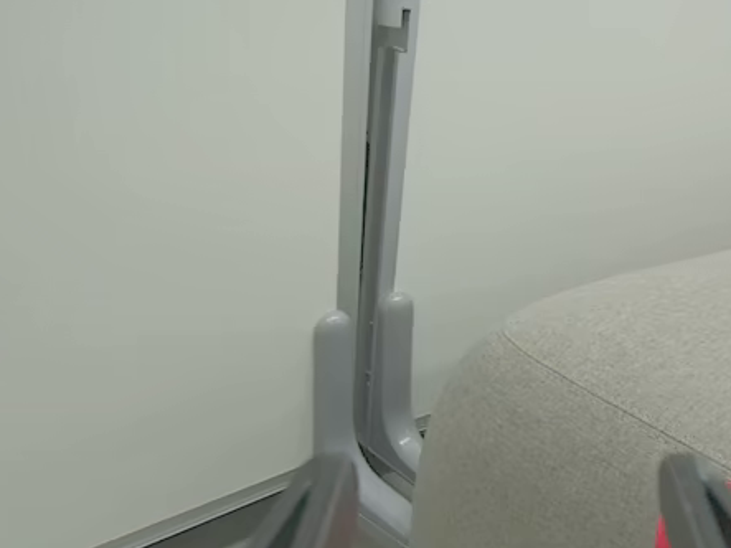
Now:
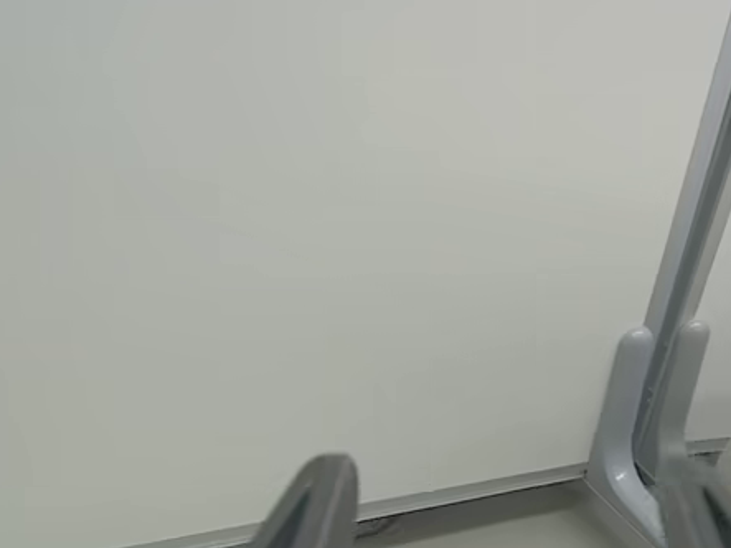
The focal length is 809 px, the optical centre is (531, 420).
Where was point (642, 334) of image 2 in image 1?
[338, 318]
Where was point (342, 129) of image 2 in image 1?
out of view
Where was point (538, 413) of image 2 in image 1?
[238, 423]
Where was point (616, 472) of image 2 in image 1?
[343, 466]
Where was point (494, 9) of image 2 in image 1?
out of view
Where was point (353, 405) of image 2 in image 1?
out of view
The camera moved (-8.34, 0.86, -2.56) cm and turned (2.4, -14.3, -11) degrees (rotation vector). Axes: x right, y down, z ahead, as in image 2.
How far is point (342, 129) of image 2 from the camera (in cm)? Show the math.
In image 1: out of view, so can't triangulate
Estimated depth ≈ 55.5 cm
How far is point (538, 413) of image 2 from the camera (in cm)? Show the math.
In image 1: (238, 423)
Lens distortion: small
Corrected for the turn = (238, 423) rotated by (-2.4, 14.3, 11) degrees = (452, 422)
Shift in x = 452 - 538 = -86 px
Pixels from centre = 452 - 531 = -79 px
Depth = (focal length · move right - pixels from centre · move ahead) / shift = (809 · (-8.34) - (-79) · (-2.56)) / (-86) = (-6747.06 - 202.24) / (-86) = -6949.3 / (-86) = 80.8 cm
